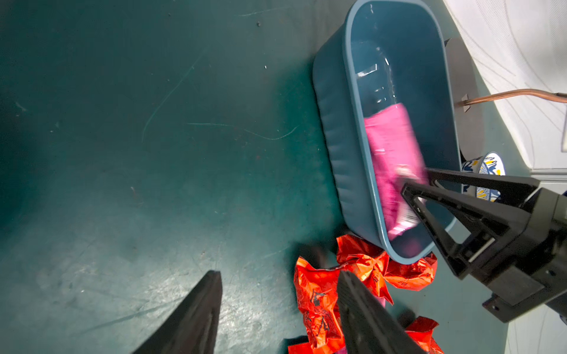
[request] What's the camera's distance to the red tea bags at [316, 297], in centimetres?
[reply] Looks like 18.3 cm.
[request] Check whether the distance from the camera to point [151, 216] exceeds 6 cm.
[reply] yes
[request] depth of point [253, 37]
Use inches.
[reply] Roughly 7.4 in.
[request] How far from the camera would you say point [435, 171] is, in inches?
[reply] I'd say 8.1 in.
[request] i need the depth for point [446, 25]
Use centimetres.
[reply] Roughly 36.4 cm from the viewpoint.
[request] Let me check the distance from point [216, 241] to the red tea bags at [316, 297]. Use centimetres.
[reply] It's about 10.3 cm.
